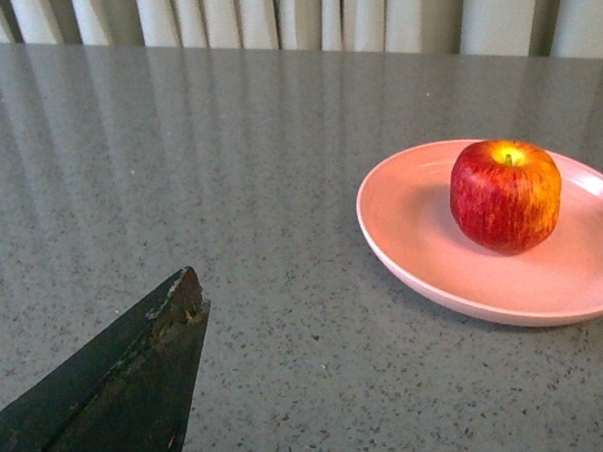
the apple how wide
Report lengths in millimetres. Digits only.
67
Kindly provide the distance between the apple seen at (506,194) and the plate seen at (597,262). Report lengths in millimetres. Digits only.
81
